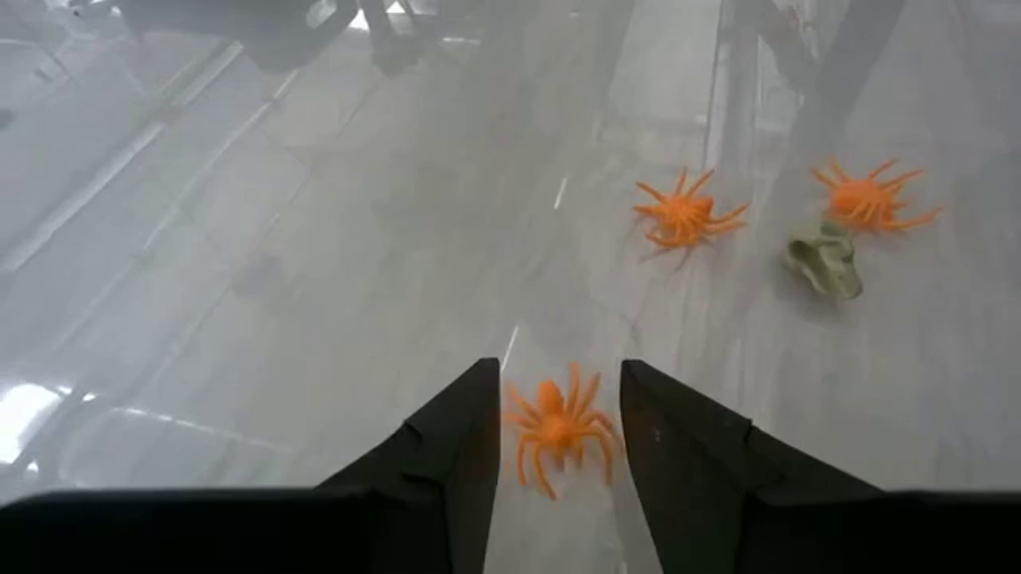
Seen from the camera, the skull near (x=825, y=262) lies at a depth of 13.1 centimetres.
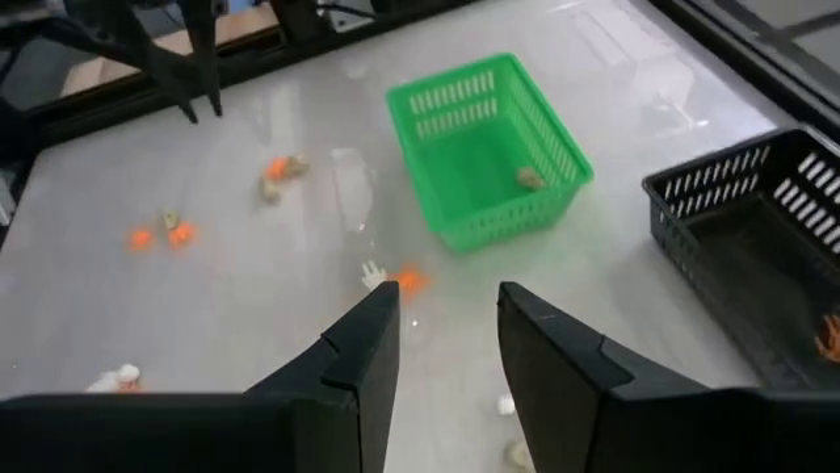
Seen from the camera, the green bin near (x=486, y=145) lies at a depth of 38.1 centimetres.
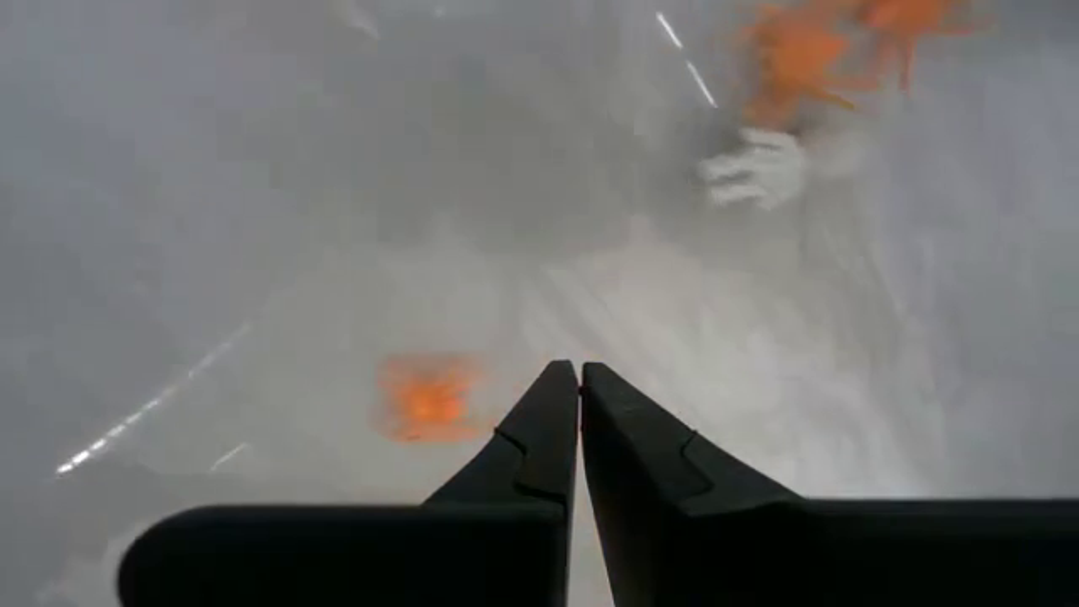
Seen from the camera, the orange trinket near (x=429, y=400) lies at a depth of 15.8 centimetres.
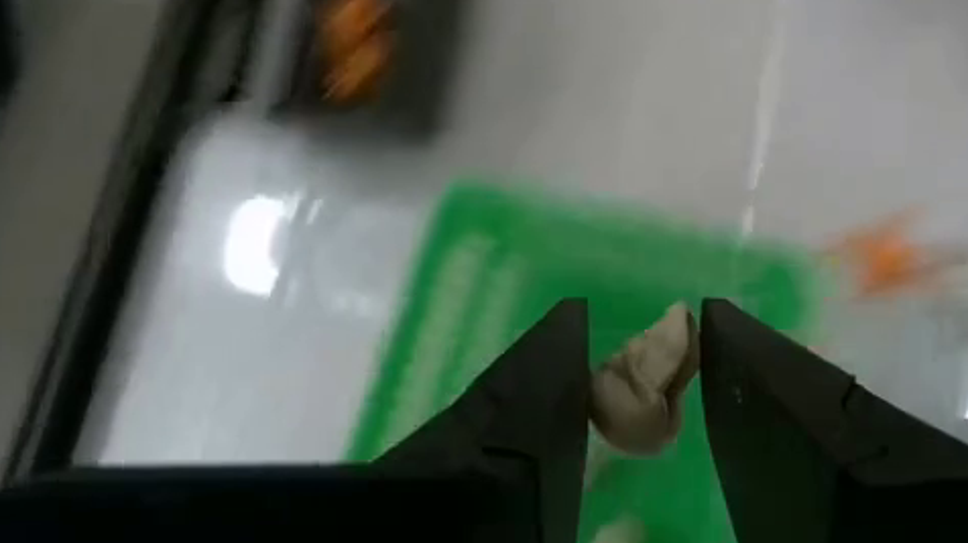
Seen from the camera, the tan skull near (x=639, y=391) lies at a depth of 10.7 centimetres.
